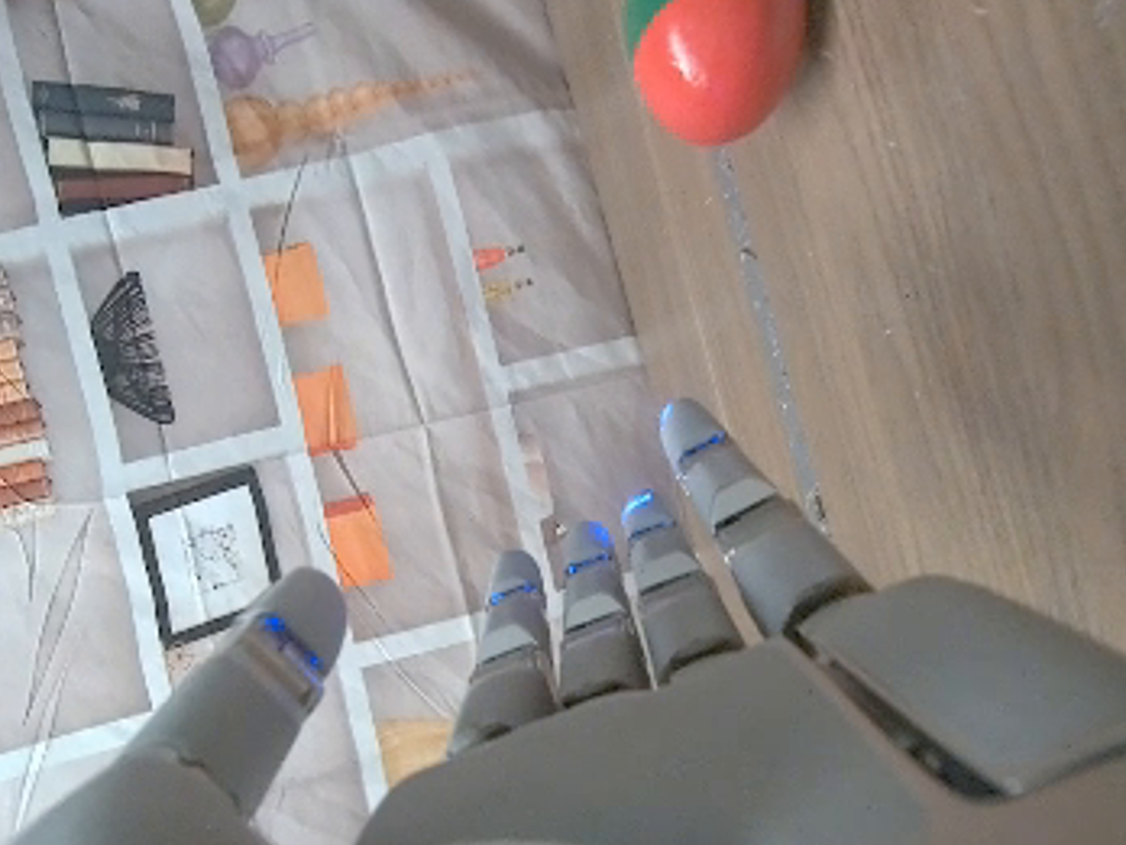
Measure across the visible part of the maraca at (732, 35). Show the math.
True size ≈ 5.4 cm
Endpoints: (626, 35), (807, 35)
Size in pixels = 807 - 626 = 181 px
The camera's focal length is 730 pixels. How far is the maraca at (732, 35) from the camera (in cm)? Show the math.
Depth = focal length × true size / size in pixels = 730 × 5.4 / 181 = 21.8 cm
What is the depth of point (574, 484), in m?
0.569
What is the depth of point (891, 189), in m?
0.213
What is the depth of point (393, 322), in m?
0.563
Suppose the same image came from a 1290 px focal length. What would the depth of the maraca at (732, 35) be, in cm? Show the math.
Depth = focal length × true size / size in pixels = 1290 × 5.4 / 181 = 38.5 cm
